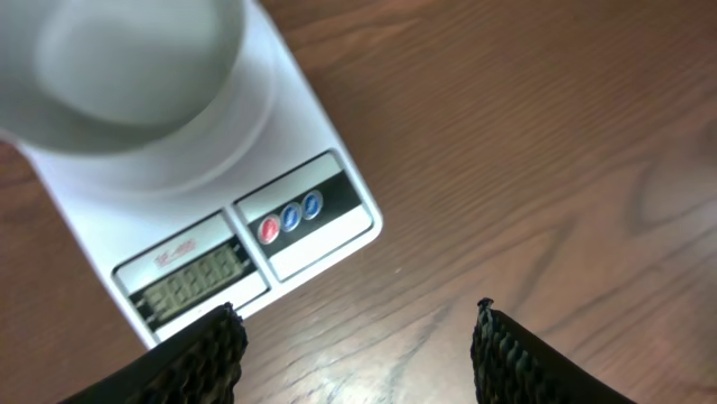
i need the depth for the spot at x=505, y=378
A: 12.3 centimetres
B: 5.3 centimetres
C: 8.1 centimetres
C
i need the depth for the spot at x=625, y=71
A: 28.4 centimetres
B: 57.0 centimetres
A
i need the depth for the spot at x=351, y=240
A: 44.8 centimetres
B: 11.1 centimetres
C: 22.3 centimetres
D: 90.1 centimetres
C
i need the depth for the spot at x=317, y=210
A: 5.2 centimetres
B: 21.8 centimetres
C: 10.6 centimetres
B
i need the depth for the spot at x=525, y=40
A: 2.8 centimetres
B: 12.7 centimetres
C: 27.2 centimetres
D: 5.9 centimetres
C
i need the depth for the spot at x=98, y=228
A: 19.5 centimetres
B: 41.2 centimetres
A
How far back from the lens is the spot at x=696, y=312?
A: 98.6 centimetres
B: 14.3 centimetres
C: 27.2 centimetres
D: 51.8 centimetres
C
